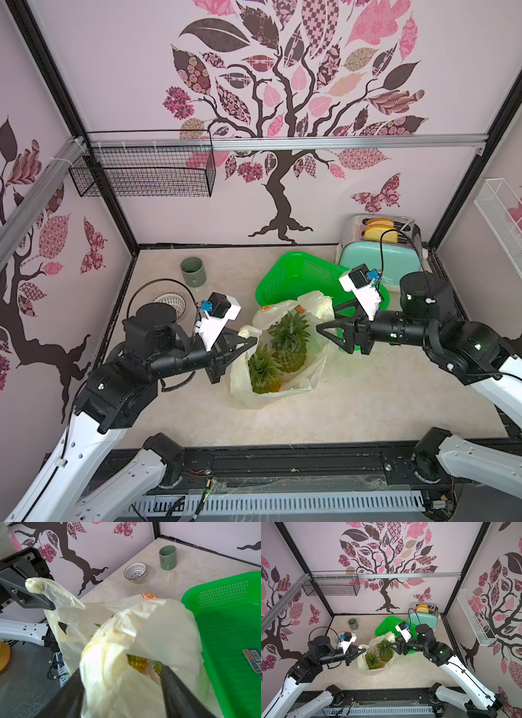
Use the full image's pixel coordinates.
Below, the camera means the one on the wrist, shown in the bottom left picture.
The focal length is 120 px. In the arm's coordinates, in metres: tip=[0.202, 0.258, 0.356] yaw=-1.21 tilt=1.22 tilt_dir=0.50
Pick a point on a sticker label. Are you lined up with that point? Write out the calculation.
Sticker label: at (256, 663)
Spot straight below the gripper: (165, 709)
Error right in the picture ≈ 0.246 m
Error up in the picture ≈ 0.083 m
Picture right, in the arm's axes = (cos(yaw), sin(yaw)) = (cos(-1.21), sin(-1.21)) = (0.353, -0.936)
Picture up, in the arm's axes = (-sin(yaw), cos(yaw)) = (0.936, 0.353)
Move = error right × picture right + error up × picture up = 0.246 × (0.353, -0.936) + 0.083 × (0.936, 0.353) = (0.165, -0.201) m
Goal = tip + move = (0.202, 0.258) + (0.165, -0.201) = (0.367, 0.057) m
Length of the move = √(0.165² + (-0.201)²) = 0.260 m
Lined up (within 0.02 m)? 0.260 ≥ 0.02, so no
